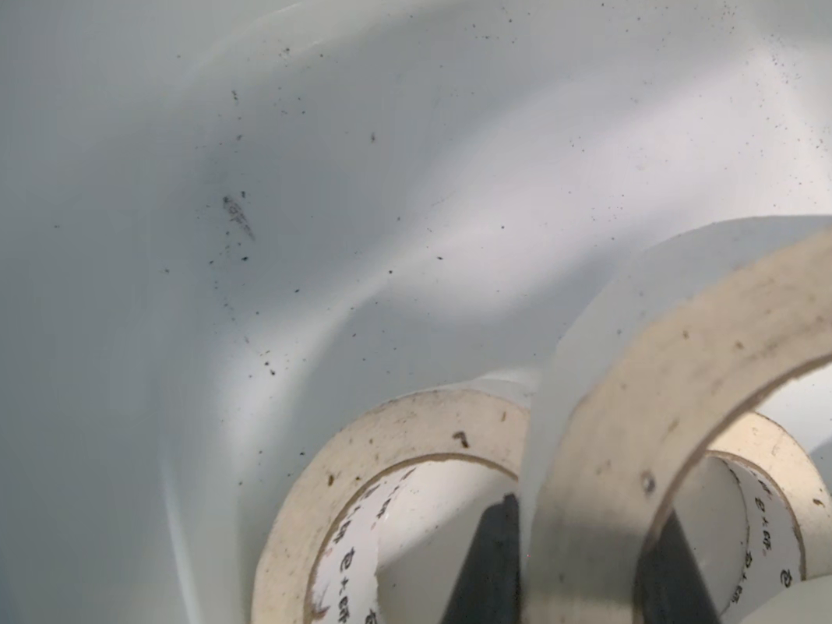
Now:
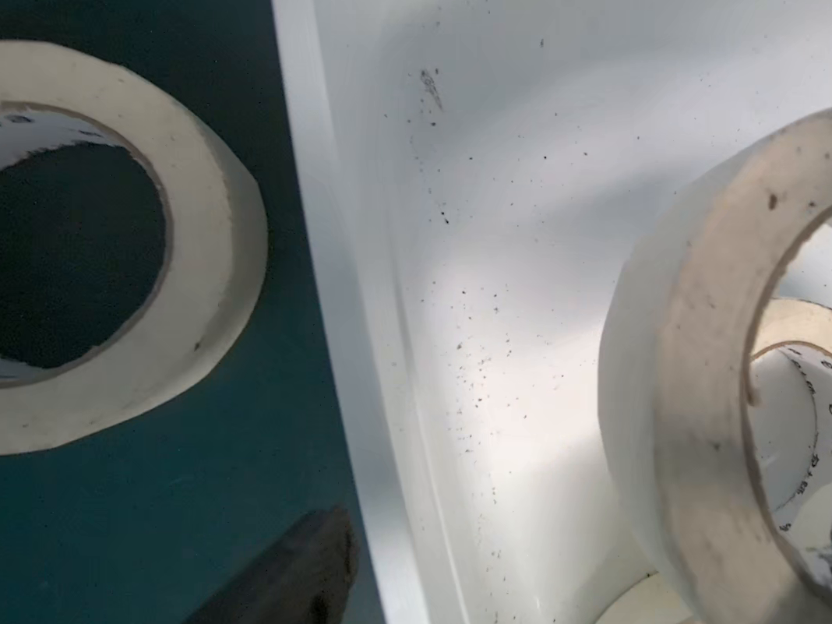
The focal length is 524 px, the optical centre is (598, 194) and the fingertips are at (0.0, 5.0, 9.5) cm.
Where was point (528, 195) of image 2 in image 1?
[374, 320]
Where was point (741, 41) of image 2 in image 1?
[616, 92]
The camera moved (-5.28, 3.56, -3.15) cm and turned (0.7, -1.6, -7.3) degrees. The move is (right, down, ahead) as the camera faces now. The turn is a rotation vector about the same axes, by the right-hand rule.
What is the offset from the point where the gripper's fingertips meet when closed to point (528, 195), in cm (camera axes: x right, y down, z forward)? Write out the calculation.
Same point in image 1: (374, 320)
Lens distortion: small
Without the rotation = (374, 320) rotated by (-0.7, 1.6, 7.3) degrees = (376, 297)
Shift in x = 376 - 528 = -152 px
Pixels from centre = 376 - 598 = -222 px
Depth = (focal length * move right - pixels from centre * move ahead) / shift = (524 * (-5.28) - (-222) * (-3.15)) / (-152) = (-2766.72 - 699.3) / (-152) = -3466.02 / (-152) = 22.8 cm
Right of the camera = (x - centre x) * depth / focal length = (528 - 598) * 22.8 / 524 = -3.0 cm
Down from the camera = (y - centre y) * depth / focal length = (195 - 194) * 22.8 / 524 = 0.0 cm
From the fingertips = (right, down, depth) - fingertips = (-3.0, 0.0, 22.8) - (0.0, 5.0, 9.5) = (-3.0, -5.0, 13.3) cm
If I closed now, would that point be between the fingertips? no
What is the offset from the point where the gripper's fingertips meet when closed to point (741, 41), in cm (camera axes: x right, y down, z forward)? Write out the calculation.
Same point in image 1: (616, 92)
Lens distortion: small
Without the rotation = (616, 92) rotated by (-0.7, 1.6, 7.3) degrees = (643, 102)
Shift in x = 643 - 741 = -98 px
Pixels from centre = 643 - 598 = 45 px
Depth = (focal length * move right - pixels from centre * move ahead) / shift = (524 * (-5.28) - 45 * (-3.15)) / (-98) = (-2766.72 - (-141.75)) / (-98) = -2624.97 / (-98) = 26.8 cm
Right of the camera: about 7.3 cm
Down from the camera: about -7.4 cm
From the fingertips = (right, down, depth) - fingertips = (7.3, -7.4, 26.8) - (0.0, 5.0, 9.5) = (7.3, -12.4, 17.3) cm
If I closed now, would that point be between the fingertips? no
